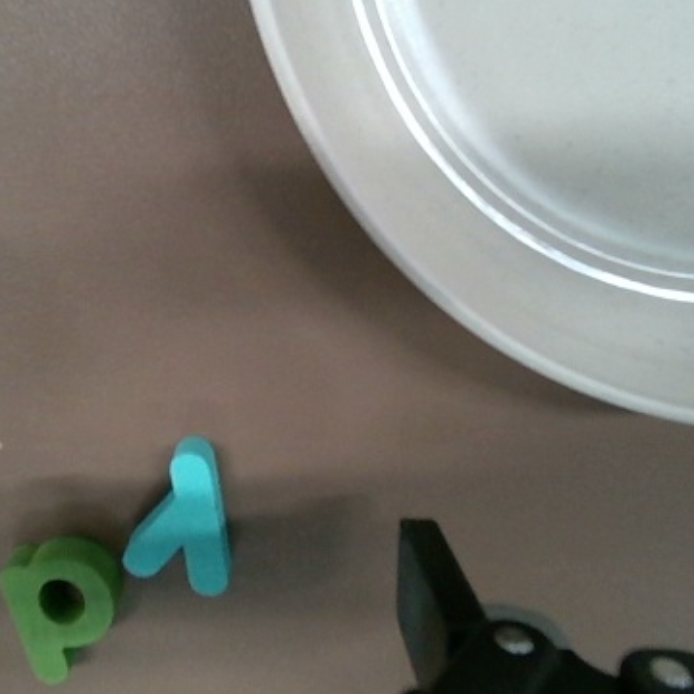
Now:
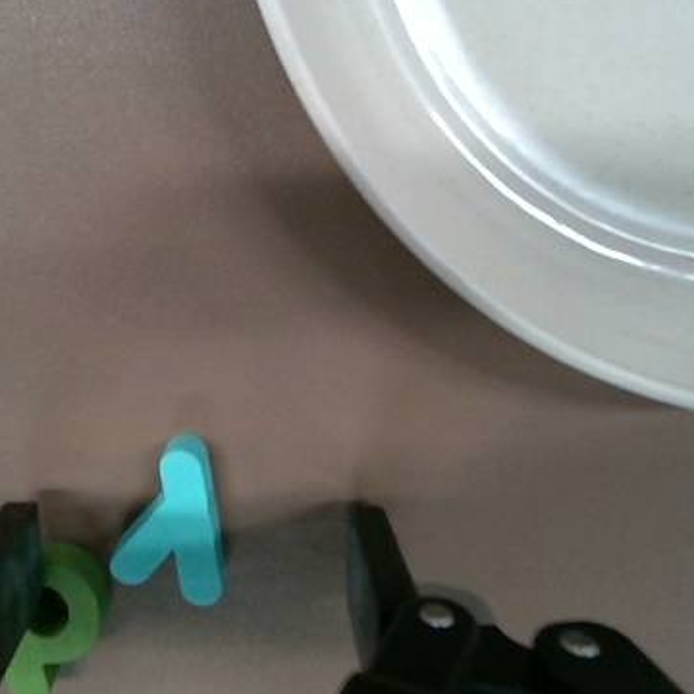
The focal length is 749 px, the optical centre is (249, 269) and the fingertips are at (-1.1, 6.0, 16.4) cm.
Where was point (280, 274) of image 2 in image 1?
[268, 268]
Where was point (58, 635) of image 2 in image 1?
[75, 622]
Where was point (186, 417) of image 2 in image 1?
[186, 407]
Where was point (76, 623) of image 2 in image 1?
[91, 611]
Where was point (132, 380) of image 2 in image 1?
[136, 375]
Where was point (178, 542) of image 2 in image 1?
[187, 536]
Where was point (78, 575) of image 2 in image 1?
[91, 568]
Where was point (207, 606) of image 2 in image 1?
[214, 596]
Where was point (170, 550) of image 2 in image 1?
[180, 544]
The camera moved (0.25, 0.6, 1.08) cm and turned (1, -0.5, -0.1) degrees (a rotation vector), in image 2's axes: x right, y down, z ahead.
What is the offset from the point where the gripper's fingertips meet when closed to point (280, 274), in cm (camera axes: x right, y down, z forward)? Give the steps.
Same point in image 1: (268, 268)
Lens distortion: small
Without the rotation = (268, 268) rotated by (-1, 0.5, 0.1) degrees = (275, 281)
Shift in y = 281 - 274 = 7 px, too small to triangulate
Estimated depth ≈ 14.4 cm
Right of the camera = (x - centre x) · depth / focal length = (280 - 249) · 14.4 / 749 = 0.6 cm
Down from the camera = (y - centre y) · depth / focal length = (274 - 269) · 14.4 / 749 = 0.1 cm
Offset = (right, down, depth) - fingertips = (0.6, 0.1, 14.4) - (-1.1, 6.0, 16.4) = (1.7, -5.9, -2.0) cm
Would closing now pinch that exact spot? no
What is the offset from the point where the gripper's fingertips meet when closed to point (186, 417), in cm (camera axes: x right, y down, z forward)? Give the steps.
Same point in image 1: (186, 407)
Lens distortion: small
Without the rotation = (186, 407) rotated by (-1, 0.5, 0.1) degrees = (192, 420)
Shift in x = 192 - 186 = 6 px, too small to triangulate
Estimated depth ≈ 15.2 cm
Right of the camera = (x - centre x) · depth / focal length = (186 - 249) · 15.2 / 749 = -1.3 cm
Down from the camera = (y - centre y) · depth / focal length = (417 - 269) · 15.2 / 749 = 3.0 cm
Offset = (right, down, depth) - fingertips = (-1.3, 3.0, 15.2) - (-1.1, 6.0, 16.4) = (-0.2, -3.0, -1.2) cm
Would closing now pinch that exact spot? no
